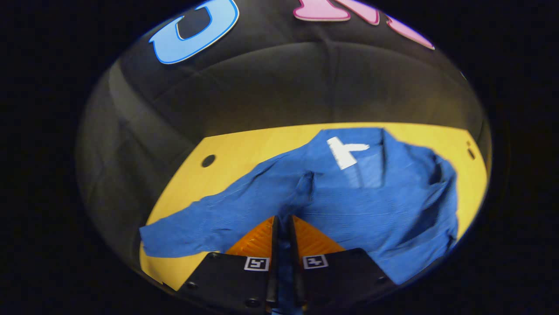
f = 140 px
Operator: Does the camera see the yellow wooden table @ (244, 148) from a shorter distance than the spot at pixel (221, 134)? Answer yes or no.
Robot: yes
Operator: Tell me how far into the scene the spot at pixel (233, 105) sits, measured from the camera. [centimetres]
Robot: The spot at pixel (233, 105) sits about 38.9 cm away.
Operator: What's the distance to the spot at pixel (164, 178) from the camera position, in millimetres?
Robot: The depth is 629 mm.
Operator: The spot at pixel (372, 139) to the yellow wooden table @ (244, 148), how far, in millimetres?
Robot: It comes to 342 mm.
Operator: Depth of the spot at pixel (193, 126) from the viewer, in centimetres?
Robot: About 47.2 cm from the camera.
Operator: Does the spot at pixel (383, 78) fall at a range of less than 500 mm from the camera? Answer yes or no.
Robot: yes
